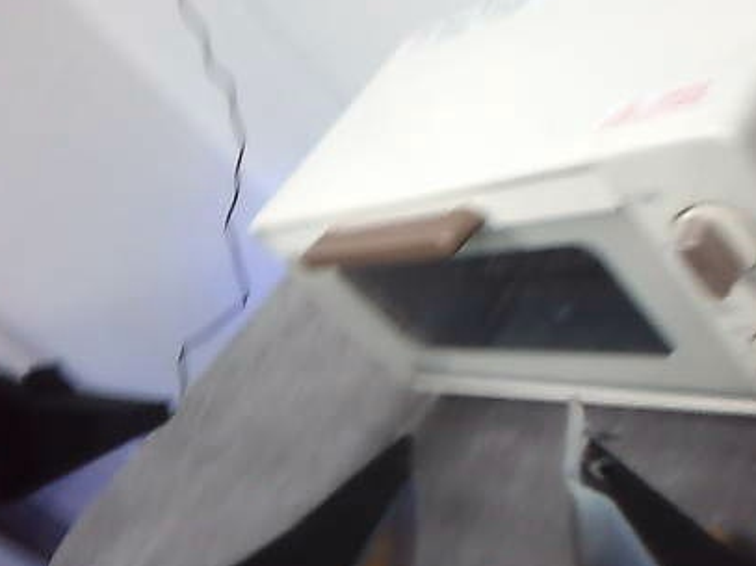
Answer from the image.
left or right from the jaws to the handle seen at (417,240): Left
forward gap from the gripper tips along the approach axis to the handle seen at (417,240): 26.4 centimetres
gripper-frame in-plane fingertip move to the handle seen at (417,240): Left by 3.8 centimetres, down by 4.7 centimetres
